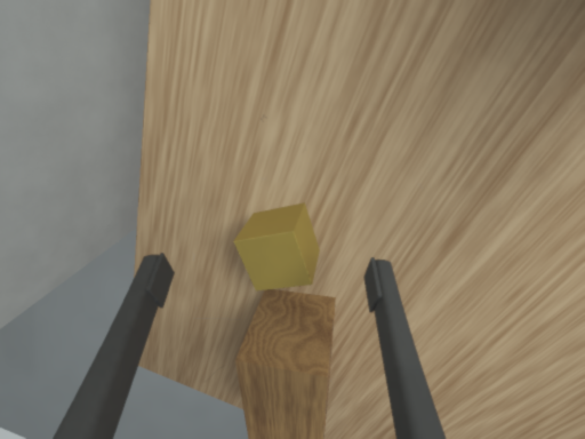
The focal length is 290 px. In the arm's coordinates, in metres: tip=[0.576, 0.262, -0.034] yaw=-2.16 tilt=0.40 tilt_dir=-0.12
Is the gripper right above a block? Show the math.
Block: at (279, 248)
Where the gripper would land: (297, 201)
Offset right in the image ≈ -0.003 m
Offset up in the image ≈ -0.012 m
Image right, in the arm's axes = (cos(yaw), sin(yaw)) = (cos(-2.16), sin(-2.16)) = (-0.556, -0.831)
Image up, in the arm's axes = (-sin(yaw), cos(yaw)) = (0.831, -0.556)
Move = offset right · image right + offset up · image up = -0.003 · (-0.556, -0.831) + (-0.012) · (0.831, -0.556) = (-0.008, 0.009) m
Goal = tip + move = (0.576, 0.262) + (-0.008, 0.009) = (0.568, 0.271) m
Length of the move = √((-0.008)² + 0.009²) = 0.012 m
Lined up (within 0.02 m)? 0.012 < 0.02, so yes
